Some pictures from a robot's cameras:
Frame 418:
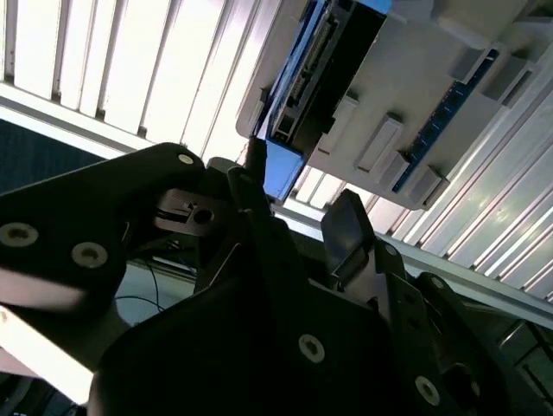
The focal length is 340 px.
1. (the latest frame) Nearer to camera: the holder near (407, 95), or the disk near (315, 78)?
The disk.
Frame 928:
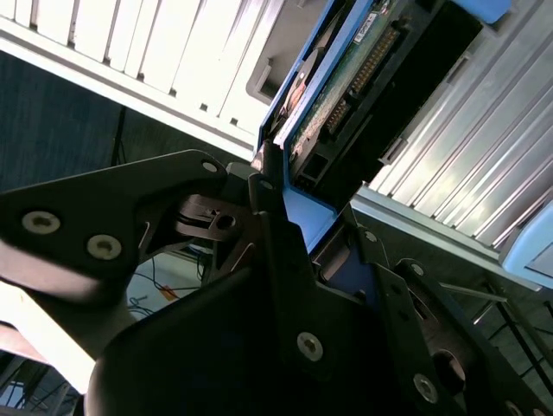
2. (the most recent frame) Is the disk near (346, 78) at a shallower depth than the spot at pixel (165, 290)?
Yep.
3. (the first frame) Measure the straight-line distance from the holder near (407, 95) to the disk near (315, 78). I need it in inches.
7.1 inches.
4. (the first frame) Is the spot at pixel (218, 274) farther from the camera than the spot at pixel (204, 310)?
Yep.
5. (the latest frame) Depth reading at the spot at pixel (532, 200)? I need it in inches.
19.1 inches.
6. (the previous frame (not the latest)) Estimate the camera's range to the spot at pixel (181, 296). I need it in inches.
54.1 inches.
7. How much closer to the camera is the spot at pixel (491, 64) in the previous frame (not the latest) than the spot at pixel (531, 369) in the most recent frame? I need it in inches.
58.3 inches.
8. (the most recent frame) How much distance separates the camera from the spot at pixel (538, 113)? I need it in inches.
16.5 inches.
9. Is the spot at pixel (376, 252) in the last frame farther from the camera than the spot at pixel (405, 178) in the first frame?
Nope.
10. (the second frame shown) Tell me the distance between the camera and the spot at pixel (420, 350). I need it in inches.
3.1 inches.
